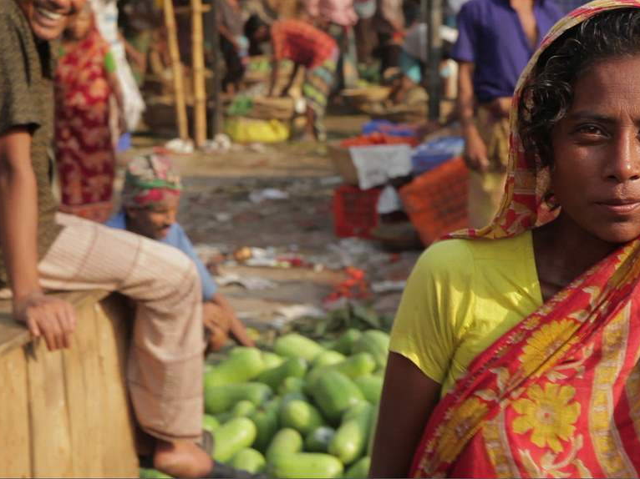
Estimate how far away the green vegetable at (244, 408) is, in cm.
351.8
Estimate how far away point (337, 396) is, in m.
3.447
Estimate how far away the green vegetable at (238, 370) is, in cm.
389.3
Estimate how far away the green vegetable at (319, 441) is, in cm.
330.9
